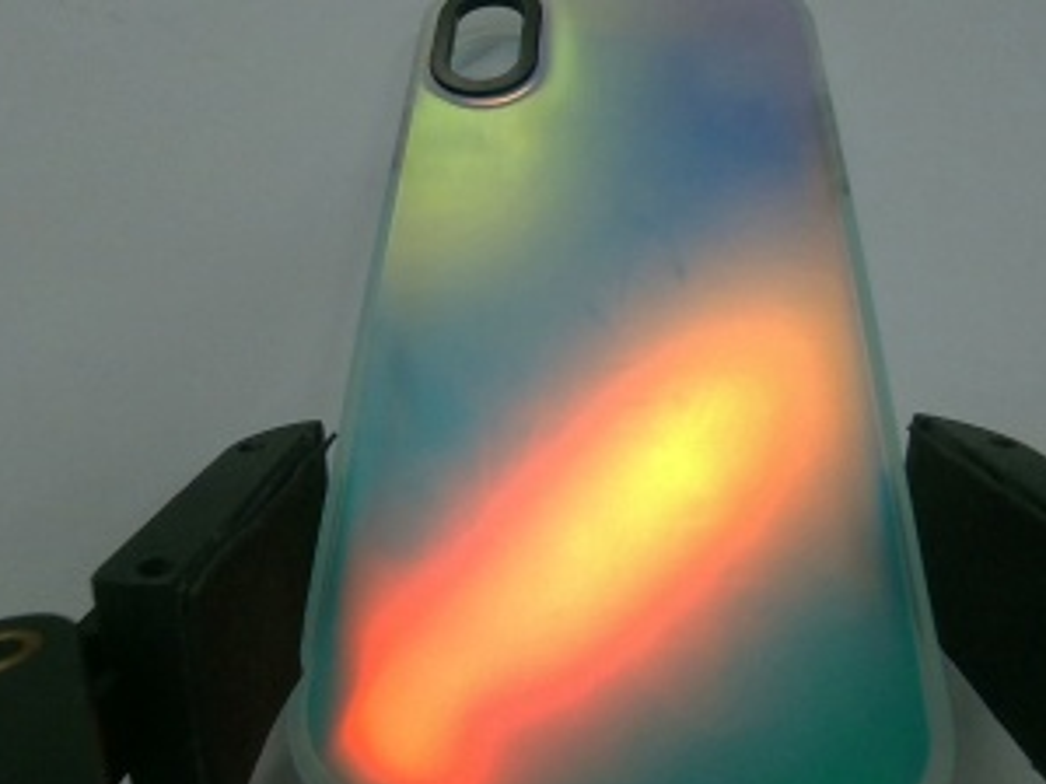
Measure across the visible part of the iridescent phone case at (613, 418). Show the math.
Physical span ~ 6.6 cm
Edge pixels: (348, 418), (890, 418)
Apparent span = 890 - 348 = 542 px
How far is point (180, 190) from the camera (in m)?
0.140
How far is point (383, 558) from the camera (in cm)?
8.5
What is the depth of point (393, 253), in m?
0.107
